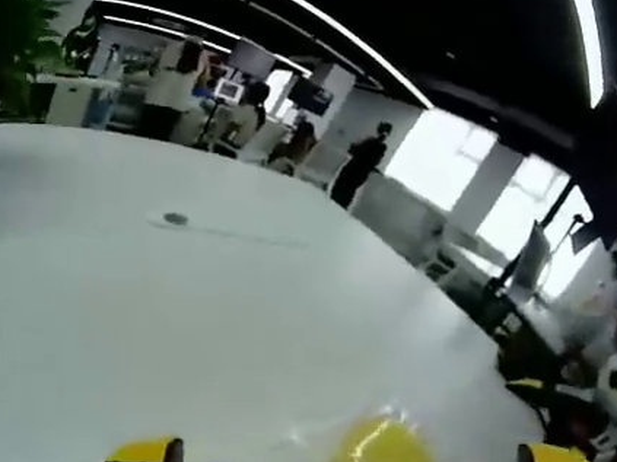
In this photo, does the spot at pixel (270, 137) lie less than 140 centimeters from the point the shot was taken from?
No

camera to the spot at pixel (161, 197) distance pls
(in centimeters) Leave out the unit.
50.9

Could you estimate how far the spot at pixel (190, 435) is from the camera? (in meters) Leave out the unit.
0.171

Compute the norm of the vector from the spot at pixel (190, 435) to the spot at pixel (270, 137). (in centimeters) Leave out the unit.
274.9

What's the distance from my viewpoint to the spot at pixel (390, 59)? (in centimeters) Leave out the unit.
423.0

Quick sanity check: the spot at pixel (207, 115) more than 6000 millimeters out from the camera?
No

